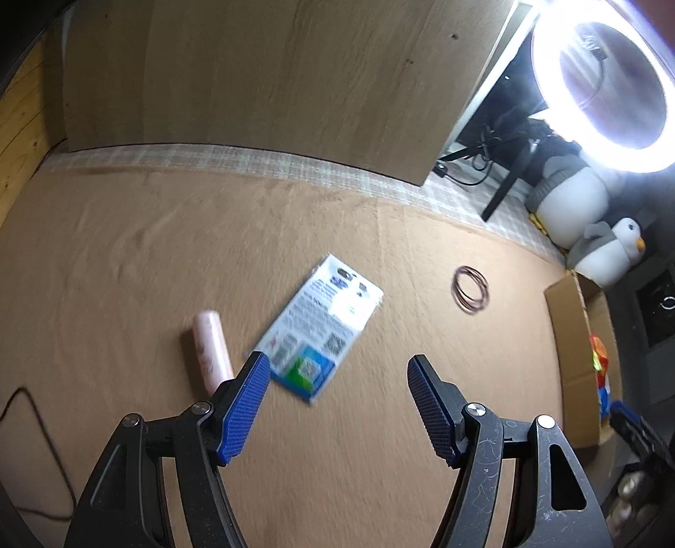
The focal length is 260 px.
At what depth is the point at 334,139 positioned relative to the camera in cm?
26.5

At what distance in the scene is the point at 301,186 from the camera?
253 millimetres

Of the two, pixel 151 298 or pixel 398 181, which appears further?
pixel 398 181

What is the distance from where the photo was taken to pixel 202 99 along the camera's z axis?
203 mm

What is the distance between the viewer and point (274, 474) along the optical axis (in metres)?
0.136

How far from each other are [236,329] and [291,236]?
0.095 m

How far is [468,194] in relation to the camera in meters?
0.358

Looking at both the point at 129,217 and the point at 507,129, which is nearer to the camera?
the point at 129,217

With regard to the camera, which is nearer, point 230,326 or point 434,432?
point 434,432

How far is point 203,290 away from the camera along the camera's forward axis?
0.586 ft

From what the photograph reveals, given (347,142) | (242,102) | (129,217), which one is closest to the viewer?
(129,217)

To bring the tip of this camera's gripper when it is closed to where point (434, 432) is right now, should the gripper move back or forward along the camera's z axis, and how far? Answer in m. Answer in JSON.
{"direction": "back", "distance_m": 0.055}

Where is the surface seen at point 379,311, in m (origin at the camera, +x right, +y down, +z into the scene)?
(0.034, 0.021, 0.214)

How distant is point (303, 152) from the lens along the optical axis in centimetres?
27.7

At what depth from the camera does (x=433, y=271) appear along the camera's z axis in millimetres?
253

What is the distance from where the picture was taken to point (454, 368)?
0.688 ft

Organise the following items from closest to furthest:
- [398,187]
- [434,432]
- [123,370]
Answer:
[434,432] → [123,370] → [398,187]

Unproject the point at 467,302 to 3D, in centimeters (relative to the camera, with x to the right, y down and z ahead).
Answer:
(13.5, 1.6, 24.6)

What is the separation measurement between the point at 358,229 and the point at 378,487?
227 mm

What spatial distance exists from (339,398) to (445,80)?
329 mm

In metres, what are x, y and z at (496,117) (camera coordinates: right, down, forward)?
(0.257, -0.275, 0.295)

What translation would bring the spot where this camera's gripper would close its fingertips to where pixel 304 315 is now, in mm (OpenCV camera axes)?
(-24, -14, 55)

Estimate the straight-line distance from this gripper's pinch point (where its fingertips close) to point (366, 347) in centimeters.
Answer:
7.1

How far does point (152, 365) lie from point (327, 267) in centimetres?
15.7

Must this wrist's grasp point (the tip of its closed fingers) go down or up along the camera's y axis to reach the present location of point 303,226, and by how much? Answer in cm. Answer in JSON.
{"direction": "up", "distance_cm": 8.9}

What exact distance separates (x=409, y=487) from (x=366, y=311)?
0.150 m

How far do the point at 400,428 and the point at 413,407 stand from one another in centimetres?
2.1
